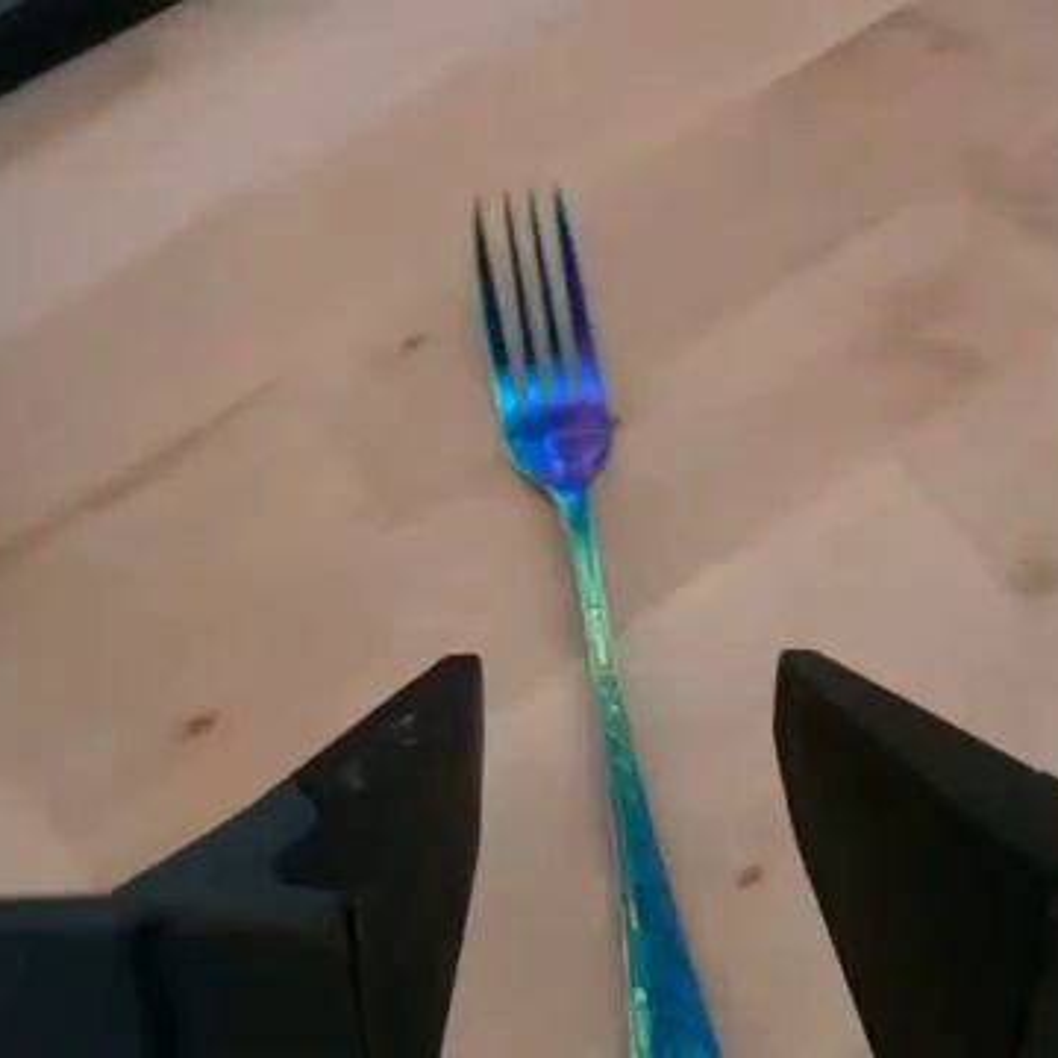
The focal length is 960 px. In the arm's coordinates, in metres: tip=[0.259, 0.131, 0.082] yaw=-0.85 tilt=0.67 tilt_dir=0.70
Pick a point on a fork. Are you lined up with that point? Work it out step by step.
Fork: pixel (545, 357)
Where the gripper would land if it went straight down: (585, 772)
Error right in the picture ≈ -0.009 m
Error up in the picture ≈ 0.093 m
Picture right, in the arm's axes = (cos(yaw), sin(yaw)) = (cos(-0.85), sin(-0.85)) = (0.660, -0.751)
Picture up, in the arm's axes = (-sin(yaw), cos(yaw)) = (0.751, 0.660)
Move = error right × picture right + error up × picture up = -0.009 × (0.660, -0.751) + 0.093 × (0.751, 0.660) = (0.064, 0.068) m
New position = tip + move = (0.259, 0.131) + (0.064, 0.068) = (0.323, 0.199) m
Length of the move = √(0.064² + 0.068²) = 0.093 m
Lined up (within 0.02 m)? 0.093 ≥ 0.02, so no
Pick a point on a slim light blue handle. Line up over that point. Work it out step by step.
Slim light blue handle: pixel (656, 985)
Where the gripper would land if it went straight down: (585, 772)
Error right in the picture ≈ 0.013 m
Error up in the picture ≈ -0.041 m
Picture right, in the arm's axes = (cos(yaw), sin(yaw)) = (cos(-0.85), sin(-0.85)) = (0.660, -0.751)
Picture up, in the arm's axes = (-sin(yaw), cos(yaw)) = (0.751, 0.660)
Move = error right × picture right + error up × picture up = 0.013 × (0.660, -0.751) + (-0.041) × (0.751, 0.660) = (-0.022, -0.037) m
New position = tip + move = (0.259, 0.131) + (-0.022, -0.037) = (0.237, 0.094) m
Length of the move = √((-0.022)² + (-0.037)²) = 0.043 m
Lined up before moving (within 0.02 m)? 0.043 ≥ 0.02, so no
